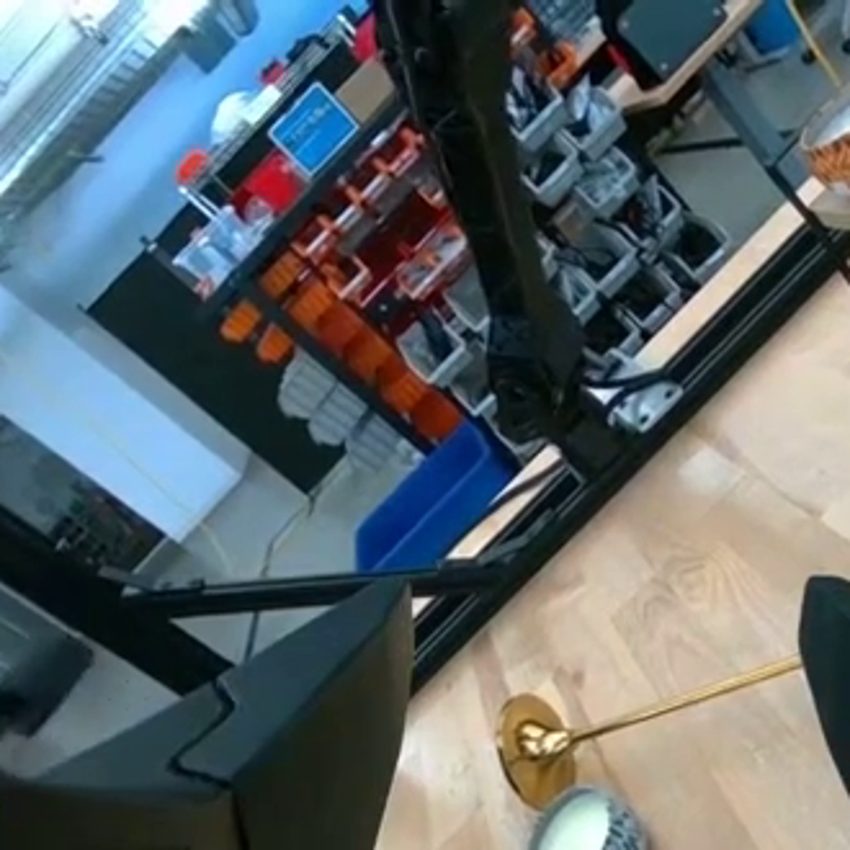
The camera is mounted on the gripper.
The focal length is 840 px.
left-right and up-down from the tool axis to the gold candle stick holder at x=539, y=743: Left 0.2 cm, then down 25.9 cm.
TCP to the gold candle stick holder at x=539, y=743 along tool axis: 29.7 cm.
